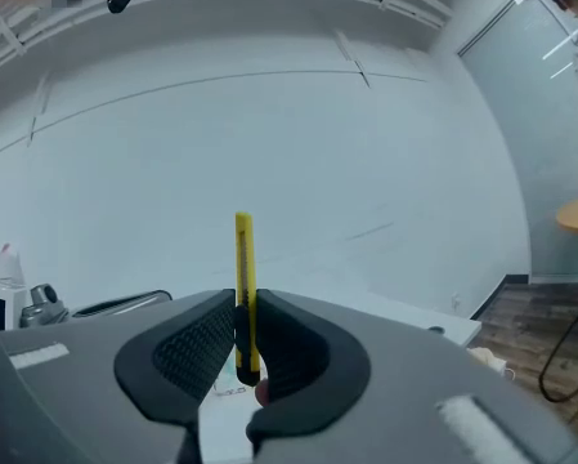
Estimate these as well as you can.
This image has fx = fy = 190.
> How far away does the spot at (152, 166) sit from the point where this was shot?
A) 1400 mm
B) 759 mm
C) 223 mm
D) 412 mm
B
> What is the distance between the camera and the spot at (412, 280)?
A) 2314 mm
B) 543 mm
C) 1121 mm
C
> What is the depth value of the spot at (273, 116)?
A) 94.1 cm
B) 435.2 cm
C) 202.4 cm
A
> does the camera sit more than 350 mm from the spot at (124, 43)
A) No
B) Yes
B
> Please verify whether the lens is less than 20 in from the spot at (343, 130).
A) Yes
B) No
B
